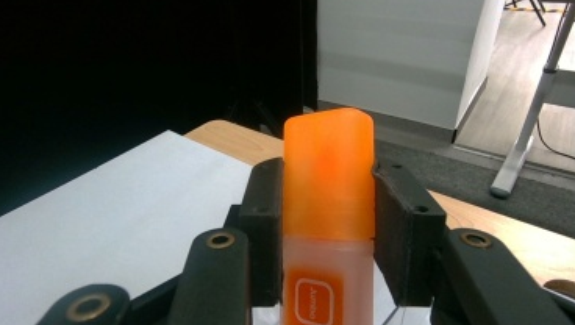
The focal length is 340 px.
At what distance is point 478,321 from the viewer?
2.12 inches

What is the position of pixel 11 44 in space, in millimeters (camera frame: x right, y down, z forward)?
(-564, -241, 706)

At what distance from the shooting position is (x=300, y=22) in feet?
3.981

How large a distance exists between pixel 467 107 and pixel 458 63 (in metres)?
0.378

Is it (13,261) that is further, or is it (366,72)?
(366,72)

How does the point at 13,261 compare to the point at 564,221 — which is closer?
the point at 13,261

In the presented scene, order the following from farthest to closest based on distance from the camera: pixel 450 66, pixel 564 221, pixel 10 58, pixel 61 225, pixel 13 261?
pixel 450 66 → pixel 564 221 → pixel 10 58 → pixel 61 225 → pixel 13 261

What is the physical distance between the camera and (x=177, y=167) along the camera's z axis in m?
0.460

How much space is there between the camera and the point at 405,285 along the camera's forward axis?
76mm

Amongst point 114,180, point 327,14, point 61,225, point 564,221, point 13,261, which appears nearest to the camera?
point 13,261

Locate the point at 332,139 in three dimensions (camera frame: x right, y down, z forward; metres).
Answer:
(0.012, -0.006, 0.094)

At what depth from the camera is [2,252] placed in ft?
1.171

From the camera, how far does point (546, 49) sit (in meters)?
2.553

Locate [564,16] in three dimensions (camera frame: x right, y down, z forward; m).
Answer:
(0.960, -0.506, 1.150)

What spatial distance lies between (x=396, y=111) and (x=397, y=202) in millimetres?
1706

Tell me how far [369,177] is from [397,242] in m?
0.022

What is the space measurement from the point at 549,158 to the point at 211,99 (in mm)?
1429

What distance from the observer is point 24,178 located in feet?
2.596

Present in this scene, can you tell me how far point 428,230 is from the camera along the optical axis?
0.073 metres

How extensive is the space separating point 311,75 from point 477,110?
3.022ft

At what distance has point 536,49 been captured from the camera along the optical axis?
2564mm

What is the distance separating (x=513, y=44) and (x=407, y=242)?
3306 mm

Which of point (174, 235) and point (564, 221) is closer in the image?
point (174, 235)
